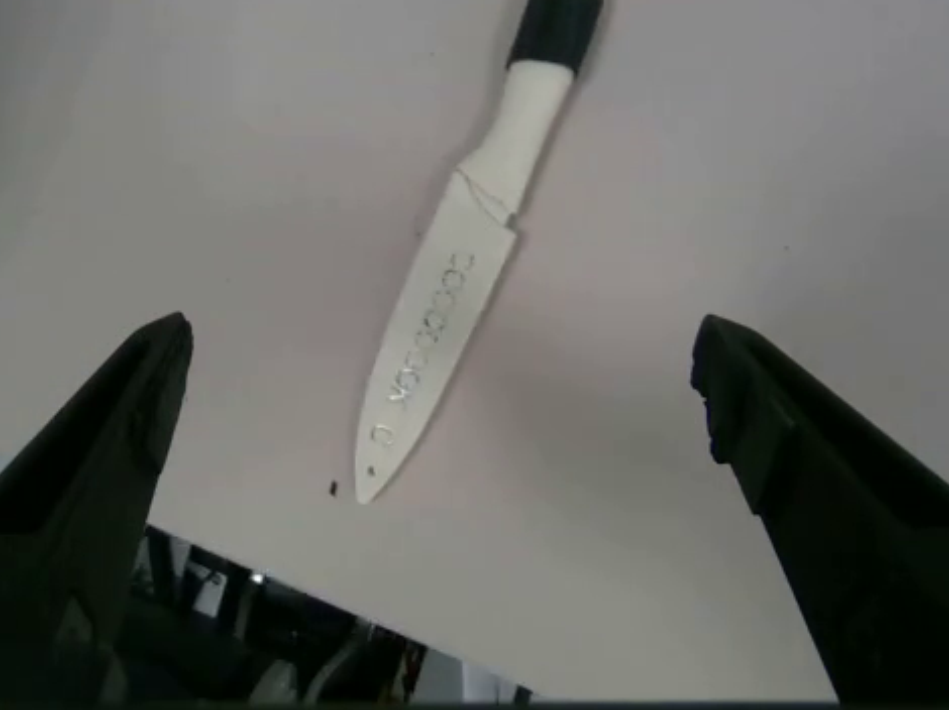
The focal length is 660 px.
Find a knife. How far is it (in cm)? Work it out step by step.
Position in the image: (469, 241)
Edges: (432, 223), (508, 256)
Size in pixels = √((508 - 432)² + (256 - 223)²) = 83 px
True size ≈ 2.6 cm
Distance = focal length · true size / size in pixels = 660 · 2.6 / 83 = 20.7 cm
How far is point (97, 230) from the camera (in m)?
0.24
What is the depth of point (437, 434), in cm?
22.6
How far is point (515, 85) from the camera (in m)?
0.20
